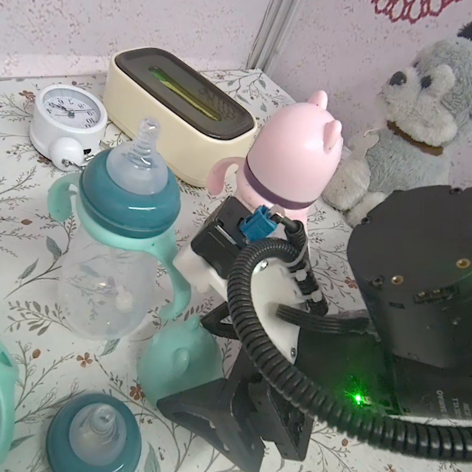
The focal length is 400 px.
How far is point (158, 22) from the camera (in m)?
0.652
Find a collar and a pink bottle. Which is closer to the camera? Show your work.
Collar: at (425, 147), depth ≈ 51.2 cm
Pink bottle: at (288, 165), depth ≈ 29.8 cm
Comparison: 29.8 < 51.2
Closer to the camera: pink bottle
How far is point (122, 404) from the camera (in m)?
0.306
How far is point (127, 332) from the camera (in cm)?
34.7
